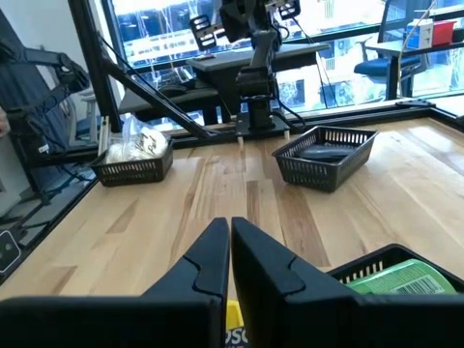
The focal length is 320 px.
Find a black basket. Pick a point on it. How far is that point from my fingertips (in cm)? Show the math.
Where the fingertips would meet: at (234, 227), depth ≈ 10.9 cm
Black basket: at (320, 175), depth ≈ 45.9 cm
Ahead = object depth - fingertip depth = 45.9 - 10.9 = 35.0 cm
Right of the fingertips ≈ 15.9 cm
Down from the fingertips ≈ -1.7 cm
Total distance = √(ahead² + right² + down²) = √(35.0² + 15.9² + (-1.7)²) = 38.5 cm
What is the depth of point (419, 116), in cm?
68.8
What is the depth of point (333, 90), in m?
3.395
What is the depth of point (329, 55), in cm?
333.0
